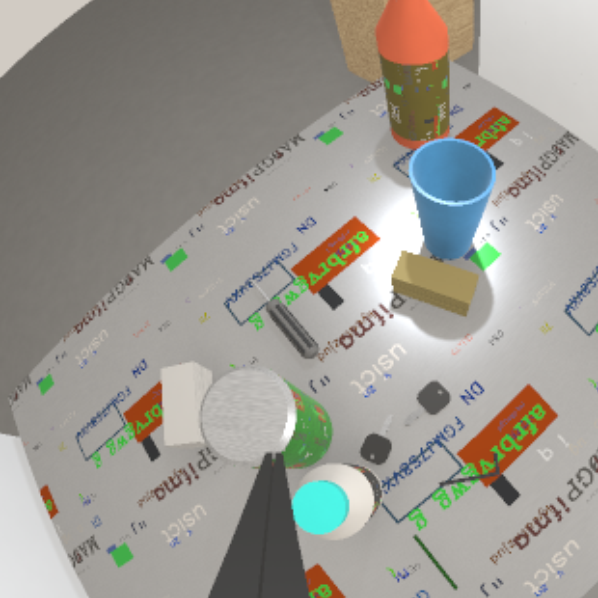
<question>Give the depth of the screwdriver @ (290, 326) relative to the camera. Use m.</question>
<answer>0.378m</answer>
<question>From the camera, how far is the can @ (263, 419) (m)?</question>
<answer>0.243m</answer>
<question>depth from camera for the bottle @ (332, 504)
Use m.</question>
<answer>0.203m</answer>
